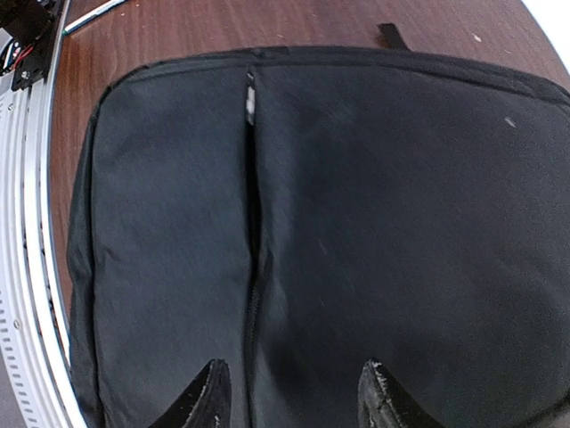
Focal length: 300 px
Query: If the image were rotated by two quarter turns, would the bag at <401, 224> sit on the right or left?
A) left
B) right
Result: A) left
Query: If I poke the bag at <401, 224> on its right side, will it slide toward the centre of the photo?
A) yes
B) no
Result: A) yes
